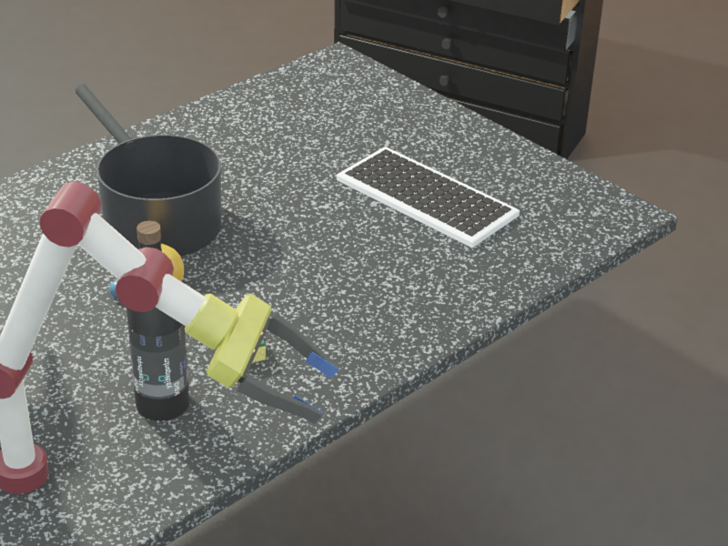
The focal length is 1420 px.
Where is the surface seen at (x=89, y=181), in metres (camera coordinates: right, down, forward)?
(-0.478, -0.159, 2.466)

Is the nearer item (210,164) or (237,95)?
(210,164)

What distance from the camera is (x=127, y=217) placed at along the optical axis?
2.25 m

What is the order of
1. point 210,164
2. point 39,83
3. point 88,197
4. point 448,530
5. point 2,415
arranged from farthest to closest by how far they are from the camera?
point 39,83 → point 448,530 → point 210,164 → point 2,415 → point 88,197

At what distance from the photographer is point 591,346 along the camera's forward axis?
10.221 feet

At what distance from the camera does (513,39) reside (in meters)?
3.55

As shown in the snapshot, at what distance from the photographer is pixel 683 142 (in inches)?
150.87

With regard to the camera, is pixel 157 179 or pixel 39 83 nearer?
pixel 157 179

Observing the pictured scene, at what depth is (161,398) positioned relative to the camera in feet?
6.40

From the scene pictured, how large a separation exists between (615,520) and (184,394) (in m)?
1.07

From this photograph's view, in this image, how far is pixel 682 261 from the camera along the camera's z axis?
11.099 ft

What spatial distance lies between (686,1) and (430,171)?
7.739 ft

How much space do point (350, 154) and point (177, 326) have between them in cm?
75.5

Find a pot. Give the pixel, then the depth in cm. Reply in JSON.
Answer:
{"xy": [158, 178], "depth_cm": 242.1}

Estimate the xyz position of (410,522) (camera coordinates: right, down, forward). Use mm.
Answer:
(88, 472, 2675)

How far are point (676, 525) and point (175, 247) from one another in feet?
3.65

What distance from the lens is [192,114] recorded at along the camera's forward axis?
2.66 meters

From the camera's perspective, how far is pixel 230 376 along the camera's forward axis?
1611 mm
